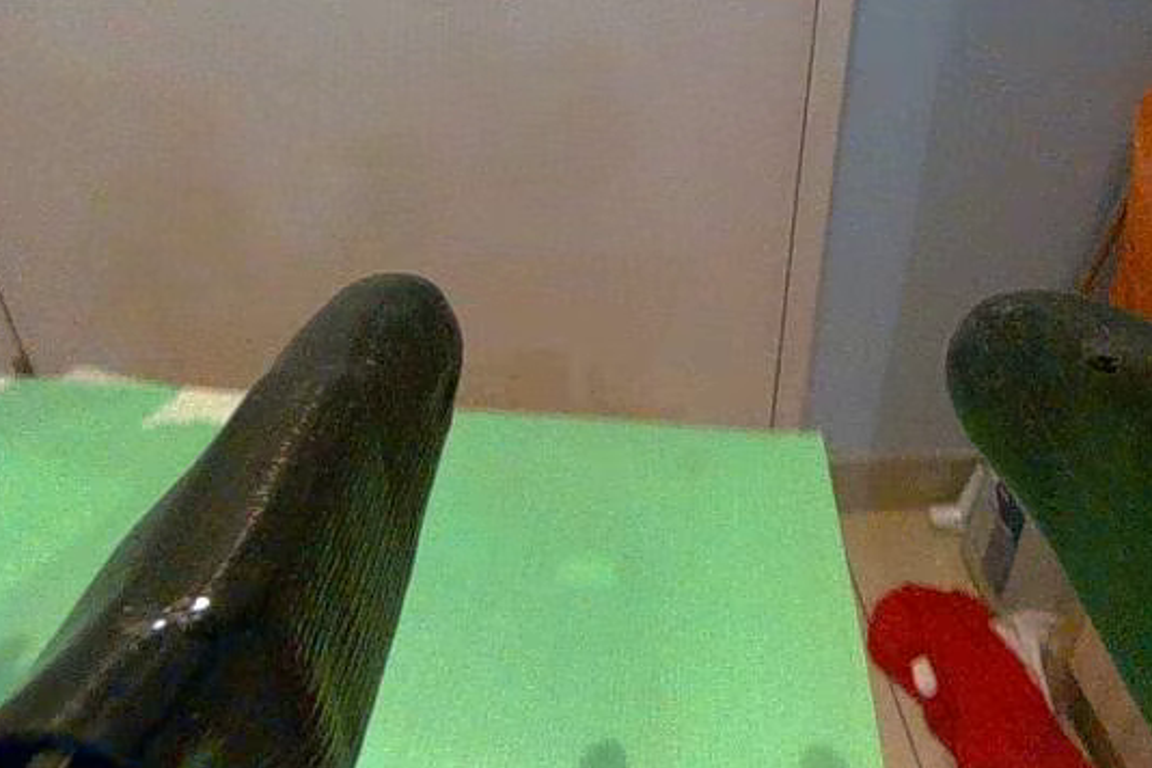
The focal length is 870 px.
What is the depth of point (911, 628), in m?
0.949
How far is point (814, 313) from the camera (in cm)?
98.1
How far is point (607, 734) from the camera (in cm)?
32.3
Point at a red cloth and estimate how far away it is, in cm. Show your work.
Location: (989, 712)
Opposite edges: (934, 730), (1024, 670)
Apparent span = √((1024 - 934)² + (730 - 670)²) = 108 px
Real span ≈ 11.2 cm
Depth = focal length · real span / apparent span = 870 · 11.2 / 108 = 90.2 cm
